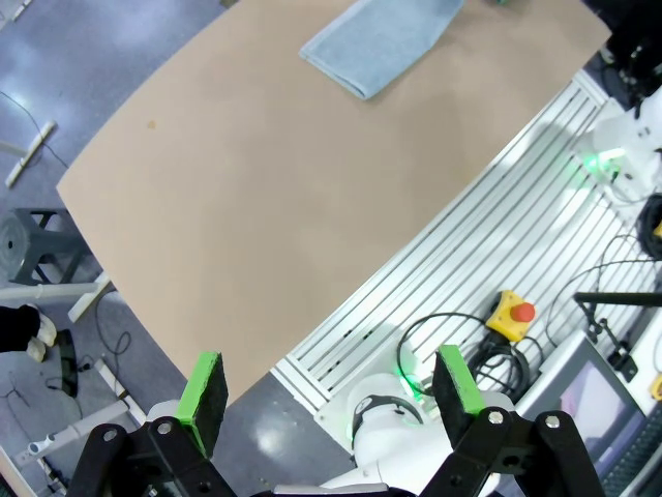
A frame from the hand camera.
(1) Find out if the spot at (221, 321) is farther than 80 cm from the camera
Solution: No.
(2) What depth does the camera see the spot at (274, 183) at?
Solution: 62.5 cm.
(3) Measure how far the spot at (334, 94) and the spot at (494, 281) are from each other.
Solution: 48.5 cm.
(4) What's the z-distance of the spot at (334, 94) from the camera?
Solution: 62.6 cm.
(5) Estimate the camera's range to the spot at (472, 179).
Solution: 60.2 cm.
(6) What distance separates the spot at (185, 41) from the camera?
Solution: 160.6 cm.
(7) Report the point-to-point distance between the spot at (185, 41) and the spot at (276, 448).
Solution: 199.8 cm.
